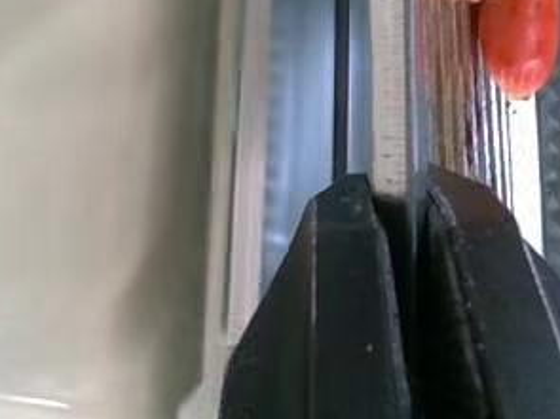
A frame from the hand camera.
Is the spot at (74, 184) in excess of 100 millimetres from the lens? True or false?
true
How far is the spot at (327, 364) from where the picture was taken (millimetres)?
62 millimetres
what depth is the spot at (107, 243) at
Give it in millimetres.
255 millimetres
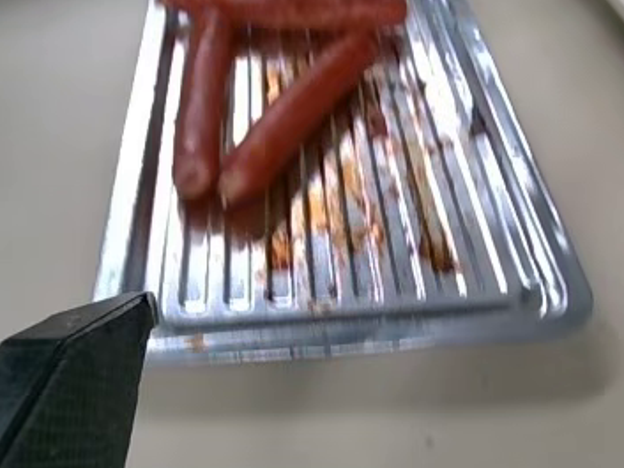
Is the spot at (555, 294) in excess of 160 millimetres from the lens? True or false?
true
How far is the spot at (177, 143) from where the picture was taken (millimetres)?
244 millimetres
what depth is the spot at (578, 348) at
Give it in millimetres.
205 millimetres
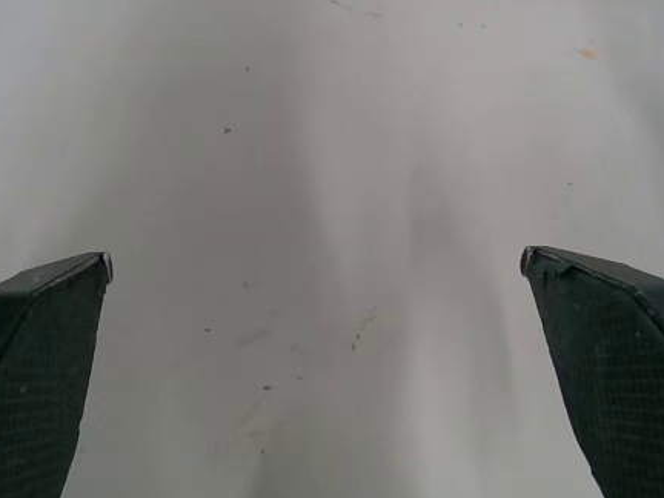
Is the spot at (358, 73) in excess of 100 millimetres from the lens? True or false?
true
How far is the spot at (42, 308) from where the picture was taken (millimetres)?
73 millimetres
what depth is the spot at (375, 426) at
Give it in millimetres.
119 millimetres
